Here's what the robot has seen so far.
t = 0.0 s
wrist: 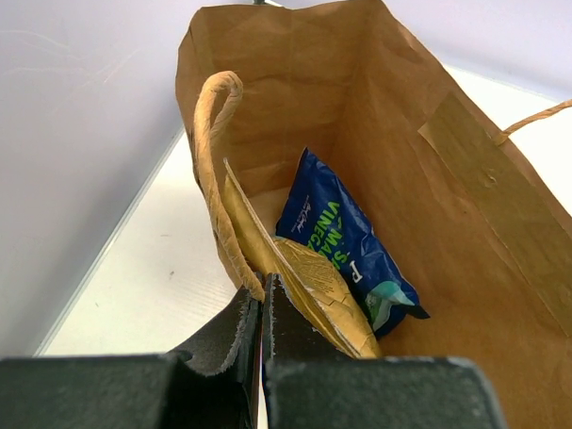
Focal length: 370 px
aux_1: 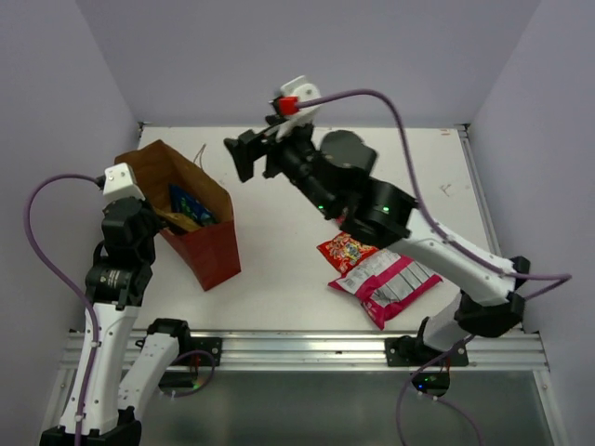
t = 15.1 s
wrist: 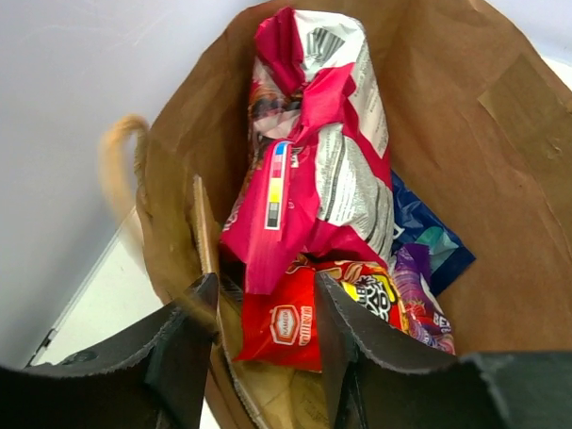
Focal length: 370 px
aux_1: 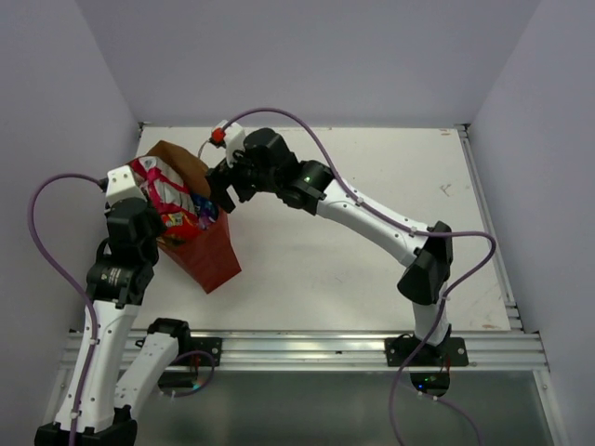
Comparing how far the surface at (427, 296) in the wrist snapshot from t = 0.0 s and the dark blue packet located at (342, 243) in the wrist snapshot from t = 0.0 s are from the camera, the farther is the dark blue packet located at (342, 243) in the wrist snapshot from t = 0.0 s.
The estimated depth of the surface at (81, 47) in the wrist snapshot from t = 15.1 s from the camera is 32.1 centimetres.
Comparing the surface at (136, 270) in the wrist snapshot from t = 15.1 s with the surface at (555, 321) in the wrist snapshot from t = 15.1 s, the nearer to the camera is the surface at (555, 321) in the wrist snapshot from t = 15.1 s.
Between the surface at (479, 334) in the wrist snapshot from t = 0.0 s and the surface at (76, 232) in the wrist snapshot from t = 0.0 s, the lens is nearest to the surface at (479, 334) in the wrist snapshot from t = 0.0 s.
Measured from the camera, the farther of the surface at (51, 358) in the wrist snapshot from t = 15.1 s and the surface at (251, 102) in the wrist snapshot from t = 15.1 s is the surface at (51, 358) in the wrist snapshot from t = 15.1 s.
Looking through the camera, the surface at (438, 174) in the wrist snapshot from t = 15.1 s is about 29.8 centimetres away.
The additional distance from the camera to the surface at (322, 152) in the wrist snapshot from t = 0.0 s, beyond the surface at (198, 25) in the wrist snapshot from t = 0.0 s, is 16.4 centimetres.
